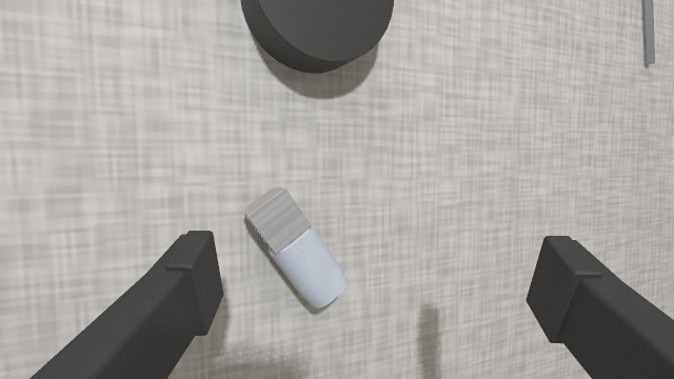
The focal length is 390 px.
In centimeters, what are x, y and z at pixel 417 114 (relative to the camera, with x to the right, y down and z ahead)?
(3.7, -3.4, 17.6)

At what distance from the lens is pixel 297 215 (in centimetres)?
13.9

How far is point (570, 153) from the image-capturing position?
0.722 ft

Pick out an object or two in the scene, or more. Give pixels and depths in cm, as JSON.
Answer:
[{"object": "plug", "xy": [296, 246], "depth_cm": 13.8}]

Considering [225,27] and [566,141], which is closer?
[225,27]

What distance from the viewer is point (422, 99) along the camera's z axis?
17.7 centimetres

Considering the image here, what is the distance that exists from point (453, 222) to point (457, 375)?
0.259 ft

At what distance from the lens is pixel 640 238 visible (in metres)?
0.254

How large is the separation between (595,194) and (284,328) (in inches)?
7.84

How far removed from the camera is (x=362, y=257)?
0.169 m

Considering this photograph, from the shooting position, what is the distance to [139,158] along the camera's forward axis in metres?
0.131

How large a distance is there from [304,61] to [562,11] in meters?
0.160

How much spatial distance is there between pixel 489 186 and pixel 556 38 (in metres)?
0.091

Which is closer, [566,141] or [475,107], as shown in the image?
[475,107]

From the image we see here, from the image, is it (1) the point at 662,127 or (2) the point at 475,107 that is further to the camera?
(1) the point at 662,127

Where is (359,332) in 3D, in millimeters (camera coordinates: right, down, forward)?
(10, 63, 171)

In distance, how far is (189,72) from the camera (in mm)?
136

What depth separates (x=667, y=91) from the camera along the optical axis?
0.255 meters
